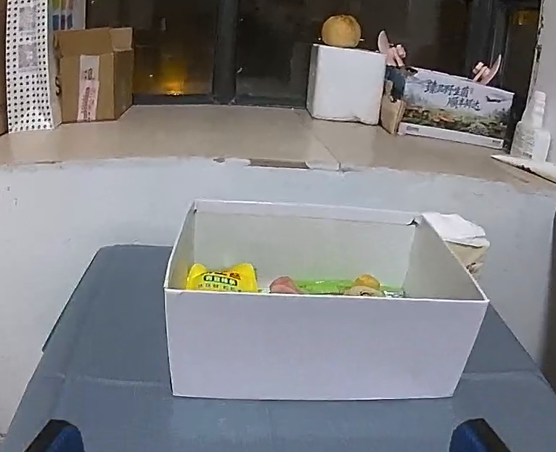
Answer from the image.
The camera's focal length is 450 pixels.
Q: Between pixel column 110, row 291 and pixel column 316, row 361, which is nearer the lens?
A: pixel column 316, row 361
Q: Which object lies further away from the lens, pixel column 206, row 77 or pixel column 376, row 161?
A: pixel column 206, row 77
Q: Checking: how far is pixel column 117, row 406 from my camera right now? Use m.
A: roughly 0.370 m
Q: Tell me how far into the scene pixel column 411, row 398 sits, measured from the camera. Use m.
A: roughly 0.411 m
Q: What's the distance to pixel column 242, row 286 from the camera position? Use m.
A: roughly 0.490 m
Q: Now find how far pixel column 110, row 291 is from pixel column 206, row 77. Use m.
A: roughly 0.777 m
